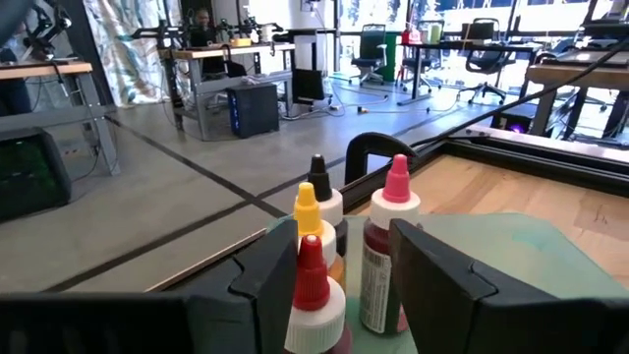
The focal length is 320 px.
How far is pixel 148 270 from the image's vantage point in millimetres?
1456

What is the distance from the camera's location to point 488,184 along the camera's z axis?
40.1 centimetres

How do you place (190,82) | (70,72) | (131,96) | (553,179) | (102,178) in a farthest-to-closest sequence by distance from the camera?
(131,96)
(190,82)
(102,178)
(70,72)
(553,179)

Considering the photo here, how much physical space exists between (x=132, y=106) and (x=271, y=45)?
2260 mm

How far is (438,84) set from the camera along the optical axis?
447.5cm

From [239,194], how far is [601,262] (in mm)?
1998

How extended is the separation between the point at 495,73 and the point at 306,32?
2284 millimetres

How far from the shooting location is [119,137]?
10.678 ft

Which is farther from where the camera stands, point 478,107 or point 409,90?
point 409,90

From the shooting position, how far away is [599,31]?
2.07 meters

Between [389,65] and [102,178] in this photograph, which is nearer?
[102,178]

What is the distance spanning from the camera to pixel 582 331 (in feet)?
0.12

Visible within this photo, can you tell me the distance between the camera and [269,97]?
3.24 m

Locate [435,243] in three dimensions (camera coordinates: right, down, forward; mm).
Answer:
(32, 17, 84)

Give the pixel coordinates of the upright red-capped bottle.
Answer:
[314,313]

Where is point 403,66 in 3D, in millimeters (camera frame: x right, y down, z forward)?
(1288, -1685, 4708)

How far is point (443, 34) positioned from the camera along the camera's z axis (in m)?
3.69

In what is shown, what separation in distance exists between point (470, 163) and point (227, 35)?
134.31 inches
